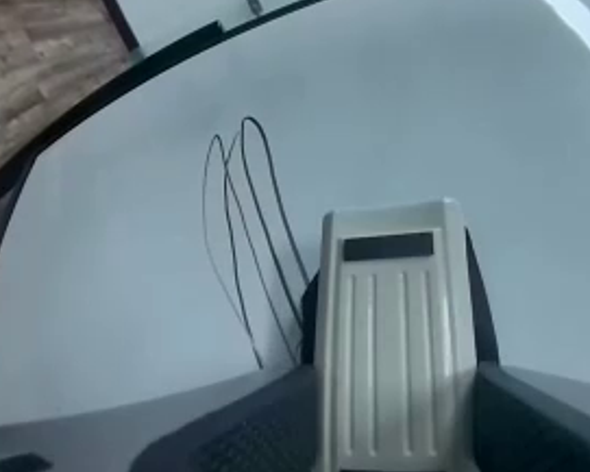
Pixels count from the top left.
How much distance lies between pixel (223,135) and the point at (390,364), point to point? I get 20.5 cm.
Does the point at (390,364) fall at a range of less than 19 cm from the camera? Yes.
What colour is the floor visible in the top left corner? The floor is brown.
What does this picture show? A ribbed gripper part with dark sides is seen from above over a pale, smooth surface, with thin looped wires beside it.
